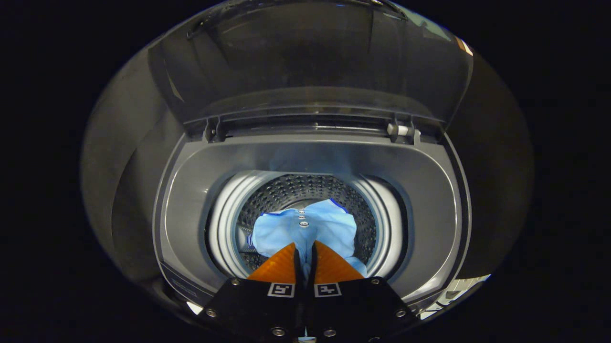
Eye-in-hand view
[INFO] the spot at pixel x=434, y=137 ↔ the lid @ x=310, y=62 distance: 189 millimeters.
[INFO] Euclidean the spot at pixel x=385, y=100–the spot at pixel x=222, y=134: 208 millimeters.
[INFO] camera depth of the spot at pixel x=434, y=137: 156 millimeters.
[INFO] the spot at pixel x=245, y=287 depth estimate: 59 millimeters.
[INFO] the spot at pixel x=222, y=134 depth (from camera): 175 millimeters.
